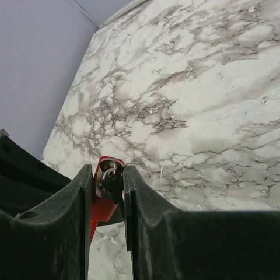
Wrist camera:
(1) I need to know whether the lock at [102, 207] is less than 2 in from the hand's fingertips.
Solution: Yep.
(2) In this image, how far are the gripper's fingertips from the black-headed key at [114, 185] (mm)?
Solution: About 12 mm.
